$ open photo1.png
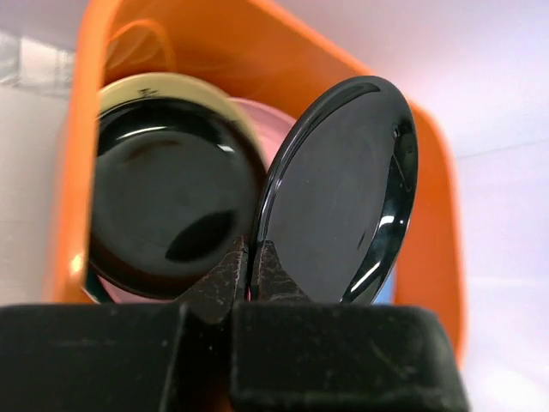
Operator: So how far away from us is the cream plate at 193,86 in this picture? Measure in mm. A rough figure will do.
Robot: approximately 250 mm
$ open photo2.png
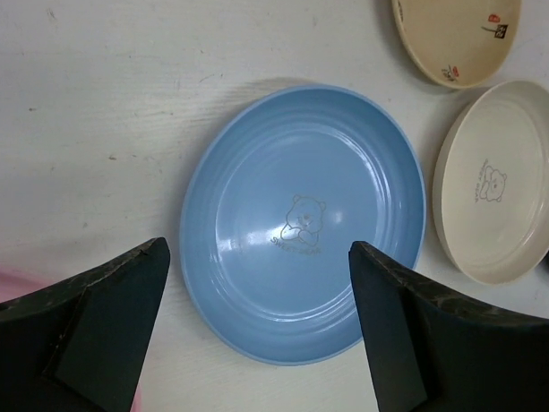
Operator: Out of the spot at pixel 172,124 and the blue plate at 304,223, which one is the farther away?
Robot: the blue plate at 304,223
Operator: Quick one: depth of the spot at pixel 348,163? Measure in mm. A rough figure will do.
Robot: approximately 276 mm
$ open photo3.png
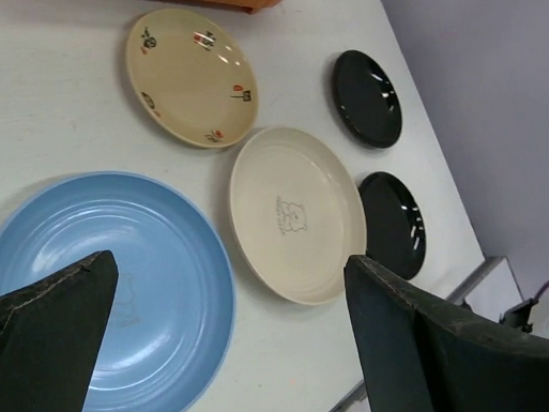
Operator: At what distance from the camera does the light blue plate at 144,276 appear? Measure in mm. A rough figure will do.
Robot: approximately 345 mm
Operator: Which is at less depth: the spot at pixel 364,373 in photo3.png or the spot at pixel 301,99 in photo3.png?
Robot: the spot at pixel 364,373 in photo3.png
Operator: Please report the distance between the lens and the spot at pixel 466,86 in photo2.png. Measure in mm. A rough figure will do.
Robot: approximately 306 mm
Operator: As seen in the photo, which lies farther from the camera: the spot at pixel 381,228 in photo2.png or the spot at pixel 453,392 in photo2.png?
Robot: the spot at pixel 381,228 in photo2.png
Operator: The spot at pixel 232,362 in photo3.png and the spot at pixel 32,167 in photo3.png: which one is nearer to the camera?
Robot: the spot at pixel 32,167 in photo3.png
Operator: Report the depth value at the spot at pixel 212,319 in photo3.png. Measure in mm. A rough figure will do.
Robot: approximately 368 mm
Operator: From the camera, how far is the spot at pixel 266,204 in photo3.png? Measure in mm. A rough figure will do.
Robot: approximately 458 mm
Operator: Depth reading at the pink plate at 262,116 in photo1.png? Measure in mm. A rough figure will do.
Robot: approximately 310 mm
